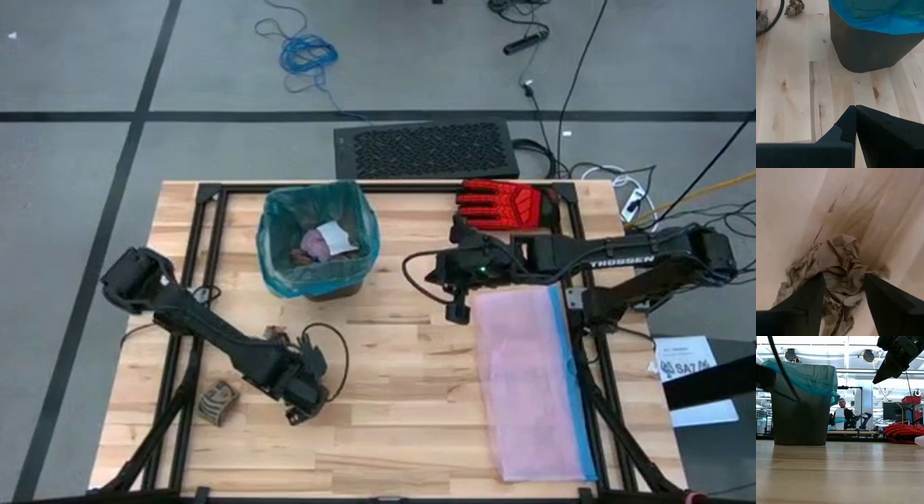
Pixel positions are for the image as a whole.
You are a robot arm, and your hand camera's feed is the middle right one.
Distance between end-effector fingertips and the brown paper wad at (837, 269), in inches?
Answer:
0.4in
